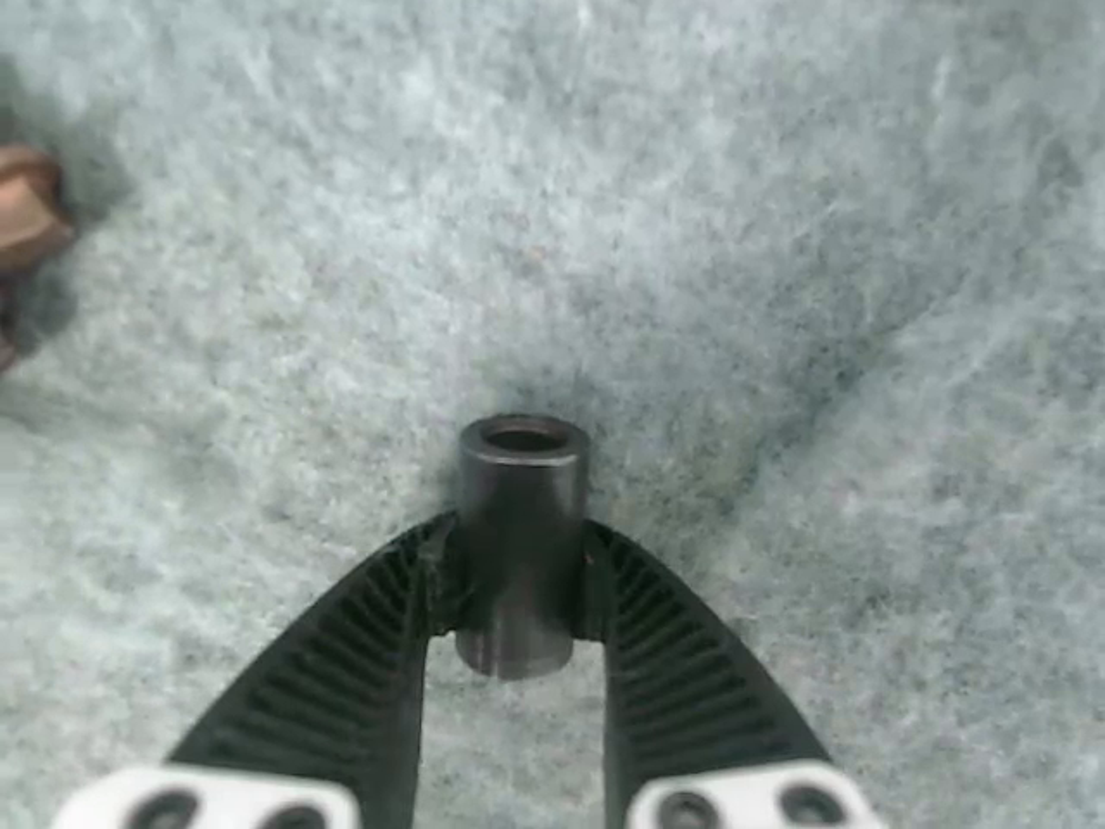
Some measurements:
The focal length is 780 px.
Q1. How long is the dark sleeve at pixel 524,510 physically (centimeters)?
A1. Best guess, 3.7 centimeters.

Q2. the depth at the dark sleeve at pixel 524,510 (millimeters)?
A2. Looks like 103 millimeters.

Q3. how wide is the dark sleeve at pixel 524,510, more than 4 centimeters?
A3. No

